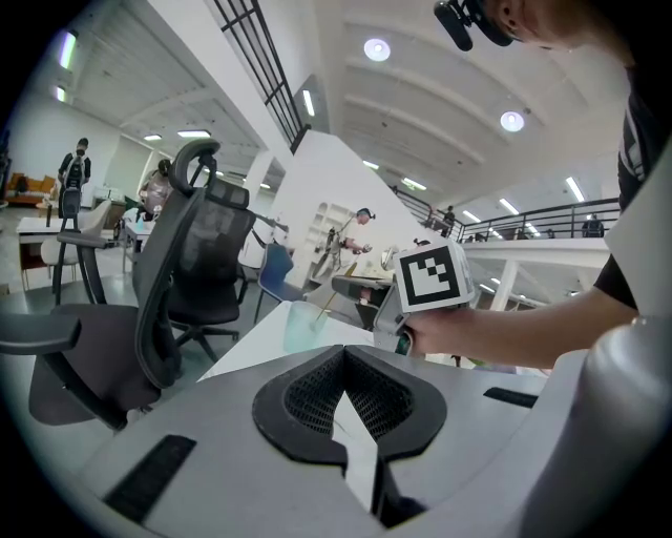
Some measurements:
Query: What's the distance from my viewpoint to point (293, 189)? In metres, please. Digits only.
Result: 3.29
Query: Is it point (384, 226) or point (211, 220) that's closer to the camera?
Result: point (211, 220)
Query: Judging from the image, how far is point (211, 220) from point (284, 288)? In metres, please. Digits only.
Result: 0.90
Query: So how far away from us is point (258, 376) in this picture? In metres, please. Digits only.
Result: 0.08
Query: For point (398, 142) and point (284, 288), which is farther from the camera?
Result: point (398, 142)
